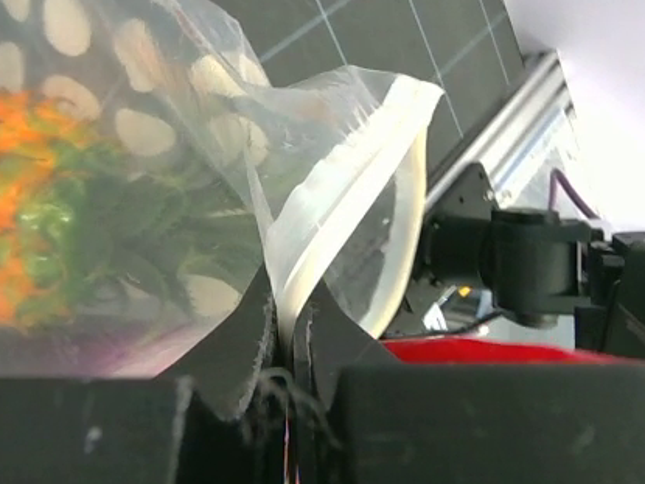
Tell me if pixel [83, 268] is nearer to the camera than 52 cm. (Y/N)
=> Y.
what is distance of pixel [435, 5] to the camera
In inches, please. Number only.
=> 21.8
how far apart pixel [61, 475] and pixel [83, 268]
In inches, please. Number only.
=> 10.9
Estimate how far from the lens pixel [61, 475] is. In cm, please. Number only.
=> 3.1
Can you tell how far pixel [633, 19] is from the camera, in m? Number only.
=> 0.620
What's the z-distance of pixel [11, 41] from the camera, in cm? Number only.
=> 31.3
